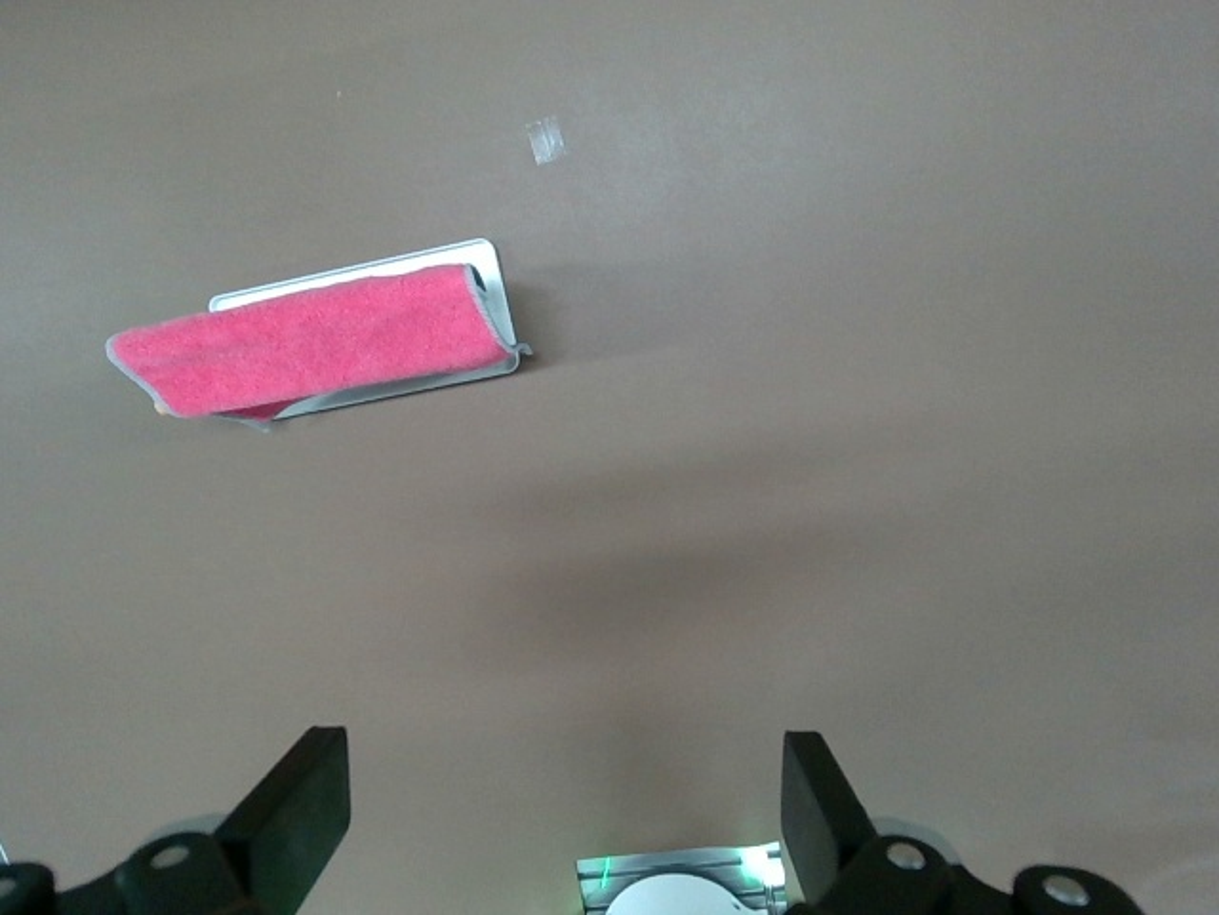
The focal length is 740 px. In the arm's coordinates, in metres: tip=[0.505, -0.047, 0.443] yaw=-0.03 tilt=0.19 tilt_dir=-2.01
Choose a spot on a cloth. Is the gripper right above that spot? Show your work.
Cloth: at (303, 342)
Where the gripper would land: (645, 398)
Error right in the image ≈ -0.213 m
Error up in the image ≈ 0.061 m
Image right, in the arm's axes = (cos(yaw), sin(yaw)) = (cos(-0.03), sin(-0.03)) = (1.000, -0.030)
Image up, in the arm's axes = (-sin(yaw), cos(yaw)) = (0.030, 1.000)
Move = error right × image right + error up × image up = -0.213 × (1.000, -0.030) + 0.061 × (0.030, 1.000) = (-0.211, 0.067) m
Target = tip + move = (0.505, -0.047) + (-0.211, 0.067) = (0.294, 0.020) m
Distance to move = √((-0.211)² + 0.067²) = 0.221 m
Lined up (within 0.02 m)? 0.221 ≥ 0.02, so no
